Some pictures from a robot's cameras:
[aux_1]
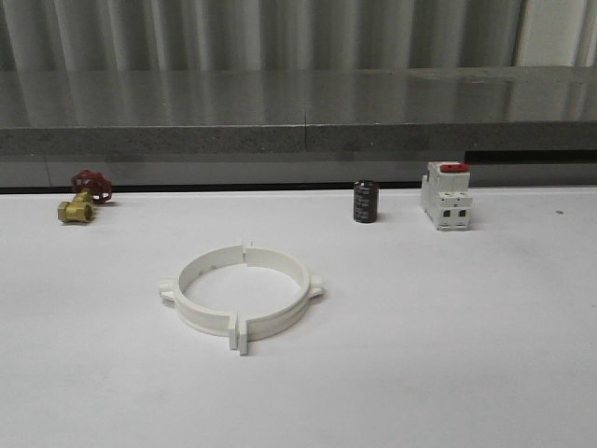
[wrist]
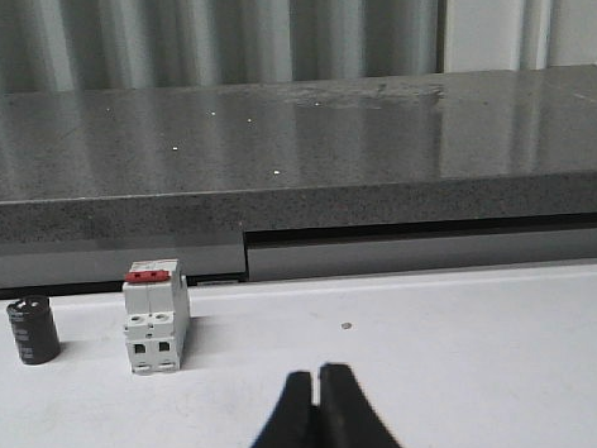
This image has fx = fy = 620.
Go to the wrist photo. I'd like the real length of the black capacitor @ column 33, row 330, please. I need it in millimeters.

53

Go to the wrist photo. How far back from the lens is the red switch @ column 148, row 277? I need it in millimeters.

452

